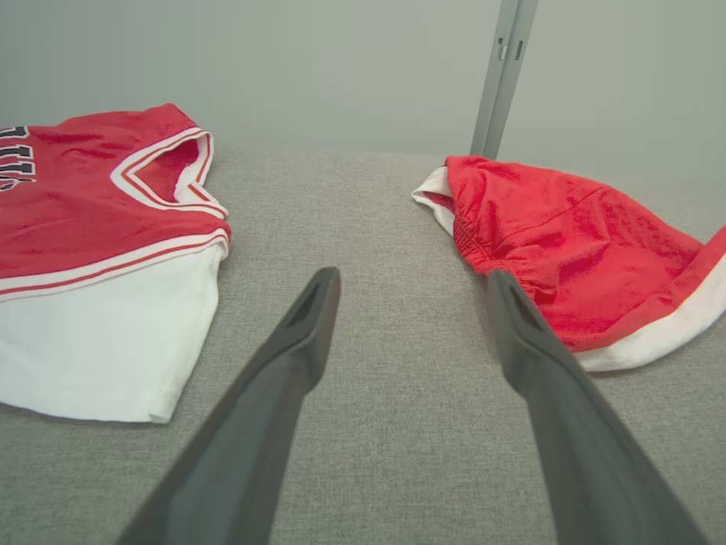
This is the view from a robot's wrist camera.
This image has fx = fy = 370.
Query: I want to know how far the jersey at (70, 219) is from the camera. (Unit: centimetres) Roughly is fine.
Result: Looks like 27 cm.
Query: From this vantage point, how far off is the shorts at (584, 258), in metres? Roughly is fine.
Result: The depth is 0.26 m.
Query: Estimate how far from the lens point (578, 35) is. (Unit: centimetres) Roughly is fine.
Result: It's 68 cm away.
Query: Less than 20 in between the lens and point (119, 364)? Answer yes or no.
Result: Yes.
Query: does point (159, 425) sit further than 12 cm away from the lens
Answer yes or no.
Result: Yes.
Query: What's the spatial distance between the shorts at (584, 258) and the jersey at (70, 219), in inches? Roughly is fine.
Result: Somewhere around 15 in.
